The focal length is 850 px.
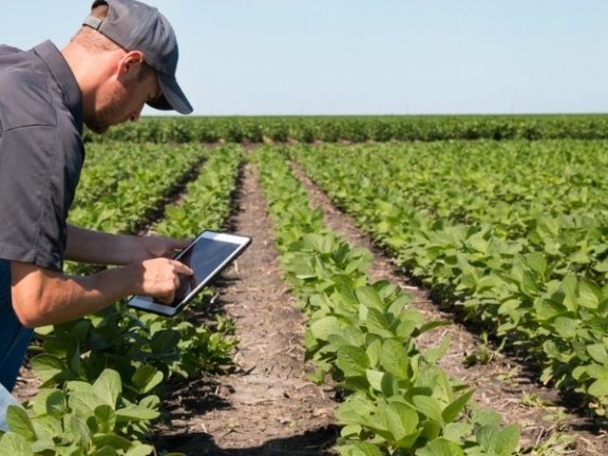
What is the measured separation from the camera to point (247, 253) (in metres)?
9.00

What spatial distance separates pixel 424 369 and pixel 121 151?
19622mm

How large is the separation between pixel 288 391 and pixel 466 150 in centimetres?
1784

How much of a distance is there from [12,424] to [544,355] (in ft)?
10.1

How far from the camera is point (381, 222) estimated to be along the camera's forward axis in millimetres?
8075

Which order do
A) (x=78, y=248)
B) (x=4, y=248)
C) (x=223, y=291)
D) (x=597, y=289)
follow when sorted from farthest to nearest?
1. (x=223, y=291)
2. (x=597, y=289)
3. (x=78, y=248)
4. (x=4, y=248)

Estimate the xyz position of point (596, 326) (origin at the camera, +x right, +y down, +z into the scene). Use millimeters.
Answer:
(1243, 419, 3682)

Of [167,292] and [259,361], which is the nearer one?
[167,292]

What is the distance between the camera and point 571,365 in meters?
4.06

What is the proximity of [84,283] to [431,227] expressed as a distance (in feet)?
14.8

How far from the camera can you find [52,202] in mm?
2310

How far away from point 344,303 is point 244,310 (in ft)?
8.69

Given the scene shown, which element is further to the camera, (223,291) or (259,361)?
(223,291)

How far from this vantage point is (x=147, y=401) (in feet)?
9.14

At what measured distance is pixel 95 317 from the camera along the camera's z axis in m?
3.51

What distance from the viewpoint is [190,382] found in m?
4.53

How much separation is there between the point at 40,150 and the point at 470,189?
1126 cm

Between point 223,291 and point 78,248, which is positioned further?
point 223,291

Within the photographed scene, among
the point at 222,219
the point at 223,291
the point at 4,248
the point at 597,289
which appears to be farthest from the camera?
the point at 222,219

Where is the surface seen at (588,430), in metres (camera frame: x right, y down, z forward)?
(1.30, 0.93, 3.96)

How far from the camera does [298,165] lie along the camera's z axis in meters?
21.9

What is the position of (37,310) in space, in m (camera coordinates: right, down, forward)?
(-0.78, 0.24, 2.45)

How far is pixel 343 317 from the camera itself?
145 inches
